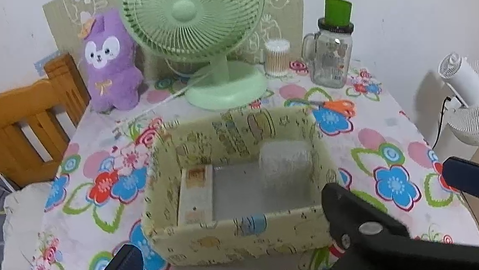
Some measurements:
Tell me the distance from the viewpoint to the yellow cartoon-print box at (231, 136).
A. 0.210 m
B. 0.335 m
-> B
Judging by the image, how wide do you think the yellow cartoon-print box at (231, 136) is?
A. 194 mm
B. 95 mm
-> A
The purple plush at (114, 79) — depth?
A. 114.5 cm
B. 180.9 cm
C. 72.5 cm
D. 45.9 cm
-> D
